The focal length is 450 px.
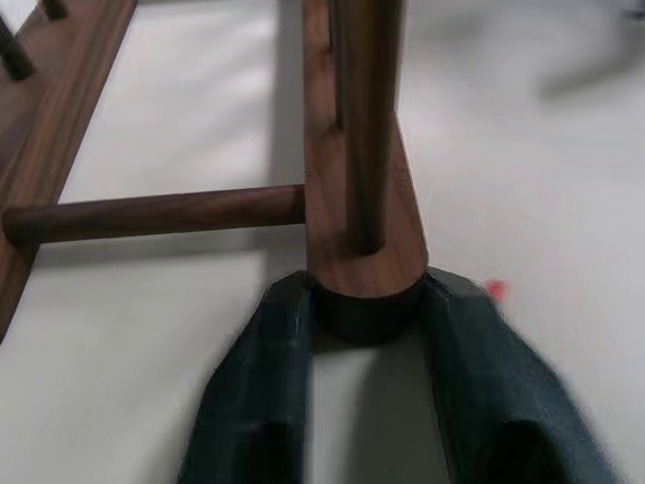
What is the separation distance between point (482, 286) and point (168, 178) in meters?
0.094

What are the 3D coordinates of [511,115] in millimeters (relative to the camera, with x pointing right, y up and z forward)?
(59, 39, 138)

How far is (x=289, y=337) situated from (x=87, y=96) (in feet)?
0.429

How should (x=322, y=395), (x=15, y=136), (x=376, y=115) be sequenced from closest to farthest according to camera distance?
(x=376, y=115)
(x=322, y=395)
(x=15, y=136)

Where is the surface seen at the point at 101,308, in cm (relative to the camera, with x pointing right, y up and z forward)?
(-5.2, -1.6, 10.5)

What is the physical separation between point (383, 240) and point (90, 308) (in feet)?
0.236

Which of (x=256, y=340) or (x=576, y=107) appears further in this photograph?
(x=576, y=107)

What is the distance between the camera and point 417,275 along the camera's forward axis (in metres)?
0.082

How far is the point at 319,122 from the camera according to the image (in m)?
0.114

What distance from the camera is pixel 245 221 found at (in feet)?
0.340

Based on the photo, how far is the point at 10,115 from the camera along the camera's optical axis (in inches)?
5.11

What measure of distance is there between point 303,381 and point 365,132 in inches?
1.48

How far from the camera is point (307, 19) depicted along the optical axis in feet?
0.493

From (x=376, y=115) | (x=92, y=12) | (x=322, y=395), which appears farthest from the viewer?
(x=92, y=12)

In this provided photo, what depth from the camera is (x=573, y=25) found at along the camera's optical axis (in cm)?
16.6

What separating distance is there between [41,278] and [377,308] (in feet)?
0.288

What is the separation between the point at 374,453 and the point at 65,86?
0.142 m

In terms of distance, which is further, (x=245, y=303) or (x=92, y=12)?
(x=92, y=12)

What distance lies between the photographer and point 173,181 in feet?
0.434

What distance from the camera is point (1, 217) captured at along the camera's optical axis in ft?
0.352

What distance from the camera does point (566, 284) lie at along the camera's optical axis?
10.1 centimetres

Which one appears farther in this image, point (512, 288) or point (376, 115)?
point (512, 288)

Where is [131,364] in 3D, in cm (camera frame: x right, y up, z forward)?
(-4.2, -2.7, 9.6)
